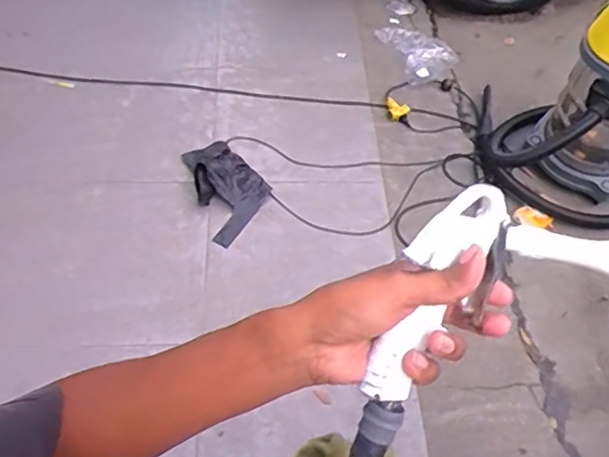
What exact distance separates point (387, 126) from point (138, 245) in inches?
38.72

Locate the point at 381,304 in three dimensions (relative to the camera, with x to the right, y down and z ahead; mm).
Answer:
(45, 45, 351)

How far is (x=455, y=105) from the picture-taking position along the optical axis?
2323 mm

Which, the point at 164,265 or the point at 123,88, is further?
the point at 123,88

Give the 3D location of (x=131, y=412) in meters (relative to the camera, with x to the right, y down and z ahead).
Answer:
(-0.112, 0.119, 0.383)

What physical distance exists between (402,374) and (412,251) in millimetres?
79

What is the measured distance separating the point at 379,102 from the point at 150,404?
6.570ft

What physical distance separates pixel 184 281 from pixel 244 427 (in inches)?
20.51

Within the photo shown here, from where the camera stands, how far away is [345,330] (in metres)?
0.35

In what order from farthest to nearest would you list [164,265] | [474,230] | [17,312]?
[164,265]
[17,312]
[474,230]

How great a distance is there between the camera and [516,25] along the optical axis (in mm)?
2523

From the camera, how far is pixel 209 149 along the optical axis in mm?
1990

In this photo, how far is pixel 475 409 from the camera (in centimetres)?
160.1

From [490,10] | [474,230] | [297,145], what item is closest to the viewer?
[474,230]

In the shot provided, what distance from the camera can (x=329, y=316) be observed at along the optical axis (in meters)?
0.35

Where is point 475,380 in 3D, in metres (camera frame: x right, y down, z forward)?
(0.467, 0.414, 1.641)

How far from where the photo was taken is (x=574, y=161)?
77.24 inches

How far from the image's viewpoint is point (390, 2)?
253.7 centimetres

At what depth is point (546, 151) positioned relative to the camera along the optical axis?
73.24 inches

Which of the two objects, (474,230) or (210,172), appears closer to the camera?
(474,230)

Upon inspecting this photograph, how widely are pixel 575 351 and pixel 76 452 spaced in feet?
5.45

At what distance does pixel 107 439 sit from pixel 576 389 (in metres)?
1.60

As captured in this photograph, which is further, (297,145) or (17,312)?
(297,145)
